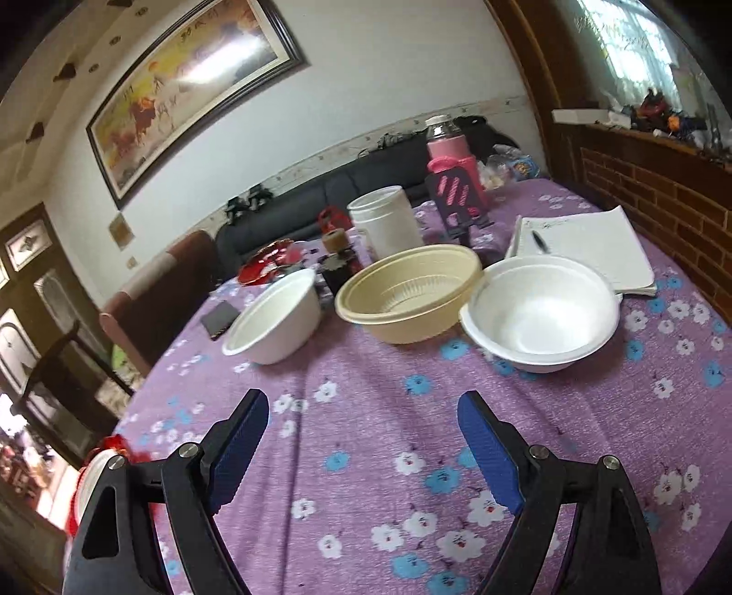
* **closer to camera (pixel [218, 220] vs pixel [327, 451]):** Pixel [327, 451]
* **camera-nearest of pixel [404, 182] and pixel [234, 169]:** Pixel [404, 182]
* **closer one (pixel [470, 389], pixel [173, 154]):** Pixel [470, 389]
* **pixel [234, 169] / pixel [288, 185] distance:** 0.39 m
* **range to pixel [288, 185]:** 1.55 m
